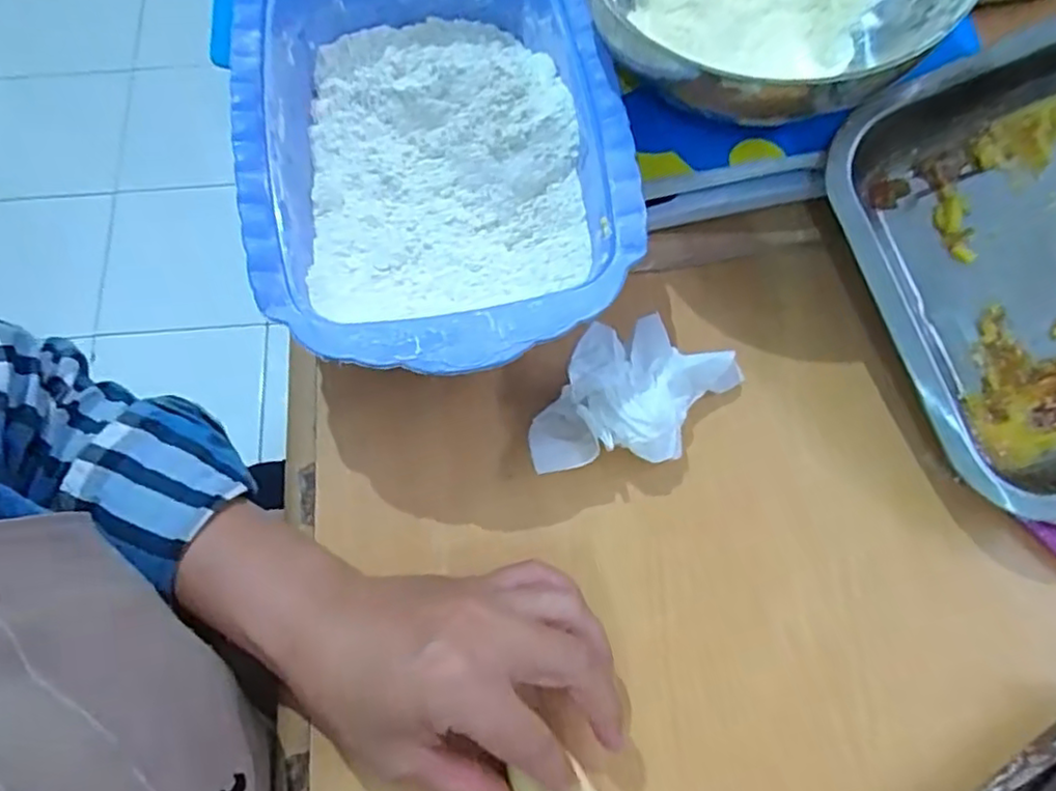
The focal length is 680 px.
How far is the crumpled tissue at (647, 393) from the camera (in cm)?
31.8
